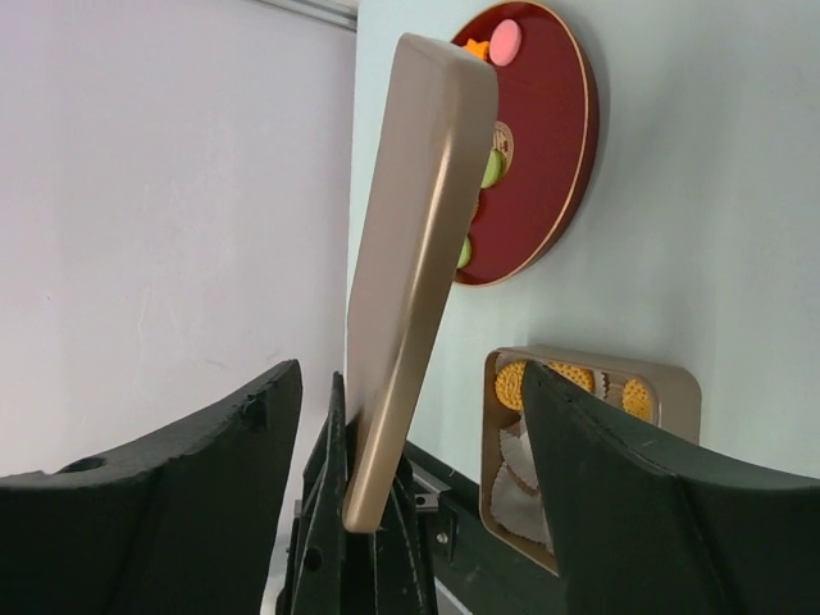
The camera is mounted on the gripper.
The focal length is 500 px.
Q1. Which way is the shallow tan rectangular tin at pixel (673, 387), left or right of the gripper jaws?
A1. Right

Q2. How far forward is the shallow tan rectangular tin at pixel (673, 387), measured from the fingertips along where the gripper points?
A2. Approx. 100 millimetres

